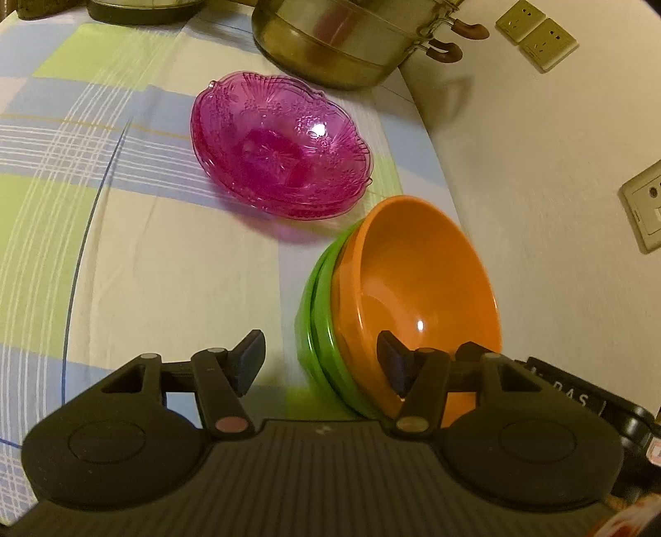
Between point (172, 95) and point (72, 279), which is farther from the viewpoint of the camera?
point (172, 95)

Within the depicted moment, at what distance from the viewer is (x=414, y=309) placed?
23.2 centimetres

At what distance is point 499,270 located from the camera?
0.385 metres

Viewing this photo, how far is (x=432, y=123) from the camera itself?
0.529 meters

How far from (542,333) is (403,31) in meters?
0.439

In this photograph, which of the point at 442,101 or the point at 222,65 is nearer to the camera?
the point at 222,65

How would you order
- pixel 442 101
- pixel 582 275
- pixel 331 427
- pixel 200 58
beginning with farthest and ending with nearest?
pixel 442 101 > pixel 200 58 > pixel 582 275 > pixel 331 427

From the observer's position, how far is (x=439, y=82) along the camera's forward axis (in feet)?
1.682

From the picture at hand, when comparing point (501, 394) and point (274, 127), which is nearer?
point (501, 394)

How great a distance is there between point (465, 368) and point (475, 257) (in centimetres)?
13.6

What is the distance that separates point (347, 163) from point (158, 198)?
0.624 ft

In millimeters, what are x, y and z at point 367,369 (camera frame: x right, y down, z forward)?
(20, 48, 132)

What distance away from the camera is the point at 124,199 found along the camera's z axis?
0.223 m

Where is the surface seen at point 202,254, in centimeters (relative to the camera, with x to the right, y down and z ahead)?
(-9.9, -0.7, 24.1)

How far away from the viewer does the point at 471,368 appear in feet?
0.290

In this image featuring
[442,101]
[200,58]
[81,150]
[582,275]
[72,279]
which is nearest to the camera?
[72,279]

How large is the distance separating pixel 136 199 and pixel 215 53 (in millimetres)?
271

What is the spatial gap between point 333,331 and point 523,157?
15.70 inches

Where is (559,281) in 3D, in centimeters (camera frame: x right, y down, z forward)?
(29.5, 2.2, 30.0)

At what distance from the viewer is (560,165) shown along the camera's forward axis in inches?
11.94

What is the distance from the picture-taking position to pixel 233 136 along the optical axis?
0.281m

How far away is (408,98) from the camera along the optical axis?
21.72 inches

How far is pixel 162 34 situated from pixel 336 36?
0.856 feet
